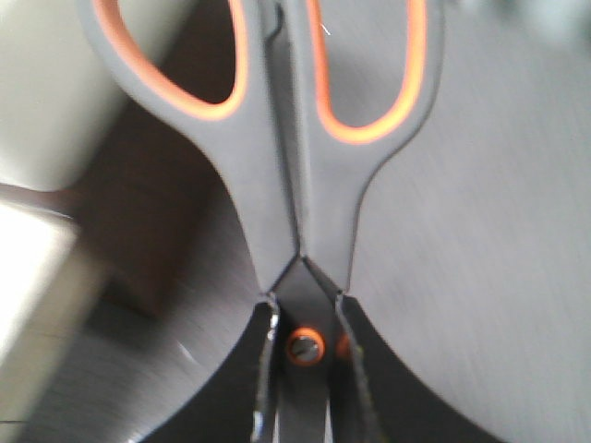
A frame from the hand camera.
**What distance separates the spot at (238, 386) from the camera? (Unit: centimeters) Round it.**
Somewhere near 8 centimeters.

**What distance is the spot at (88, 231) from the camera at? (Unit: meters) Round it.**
Maybe 0.22 meters.

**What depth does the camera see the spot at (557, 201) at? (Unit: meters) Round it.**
Maybe 0.46 meters.

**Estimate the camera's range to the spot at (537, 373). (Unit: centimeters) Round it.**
I'd say 38 centimeters.

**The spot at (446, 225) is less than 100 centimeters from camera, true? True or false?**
true

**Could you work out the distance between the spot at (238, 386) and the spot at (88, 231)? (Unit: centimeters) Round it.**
About 18 centimeters.

